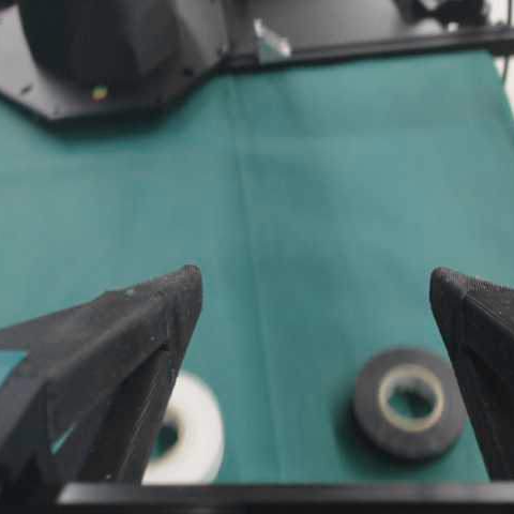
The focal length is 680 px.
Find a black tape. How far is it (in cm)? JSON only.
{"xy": [420, 372], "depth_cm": 39.9}
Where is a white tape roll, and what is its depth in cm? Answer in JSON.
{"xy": [191, 460], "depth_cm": 36.2}
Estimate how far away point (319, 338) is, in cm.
43.3
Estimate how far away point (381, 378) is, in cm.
39.6
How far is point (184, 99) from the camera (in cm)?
57.9
